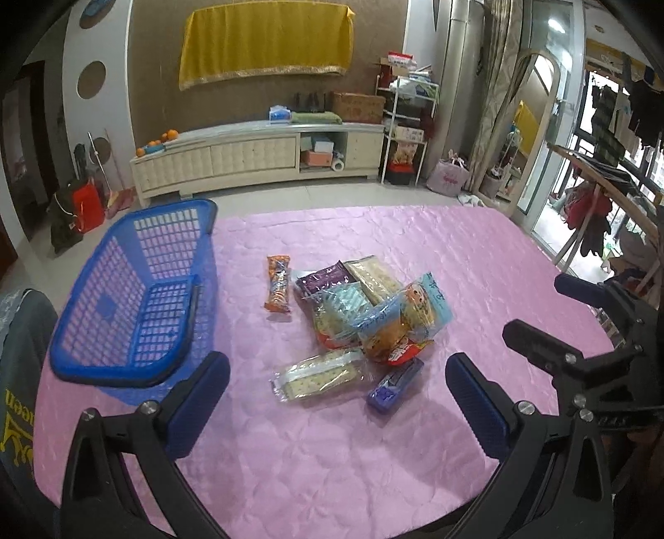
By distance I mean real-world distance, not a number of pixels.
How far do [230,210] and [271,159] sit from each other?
1.434ft

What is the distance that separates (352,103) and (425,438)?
69.69 inches

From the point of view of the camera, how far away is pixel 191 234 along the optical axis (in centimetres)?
33.2

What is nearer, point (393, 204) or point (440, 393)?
point (440, 393)

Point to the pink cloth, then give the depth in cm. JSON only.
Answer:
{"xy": [477, 257], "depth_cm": 48.6}

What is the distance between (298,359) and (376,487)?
178 millimetres

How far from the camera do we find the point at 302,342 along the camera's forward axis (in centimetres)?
31.7

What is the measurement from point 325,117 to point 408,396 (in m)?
1.624

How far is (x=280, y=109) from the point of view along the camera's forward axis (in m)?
1.353

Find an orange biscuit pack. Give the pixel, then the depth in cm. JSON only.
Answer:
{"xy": [278, 284], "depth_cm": 35.7}

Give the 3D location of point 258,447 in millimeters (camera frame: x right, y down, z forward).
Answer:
(-80, 177, 214)

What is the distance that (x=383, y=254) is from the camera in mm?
462

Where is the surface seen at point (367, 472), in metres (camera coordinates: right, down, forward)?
(0.033, 0.200, 0.205)

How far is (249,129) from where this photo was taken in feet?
4.208

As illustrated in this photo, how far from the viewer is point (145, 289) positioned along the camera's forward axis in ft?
1.115

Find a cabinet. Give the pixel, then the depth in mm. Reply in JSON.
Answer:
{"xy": [257, 161], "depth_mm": 1451}

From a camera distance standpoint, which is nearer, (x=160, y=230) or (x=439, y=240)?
(x=160, y=230)

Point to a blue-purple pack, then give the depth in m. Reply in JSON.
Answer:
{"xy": [396, 385], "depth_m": 0.261}

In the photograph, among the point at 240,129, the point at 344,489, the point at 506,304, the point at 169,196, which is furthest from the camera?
the point at 169,196

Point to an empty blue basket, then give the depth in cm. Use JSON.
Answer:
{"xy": [137, 290], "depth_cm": 31.4}

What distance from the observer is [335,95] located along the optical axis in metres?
1.435

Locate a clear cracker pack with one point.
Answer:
(319, 375)

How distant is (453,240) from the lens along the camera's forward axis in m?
0.524
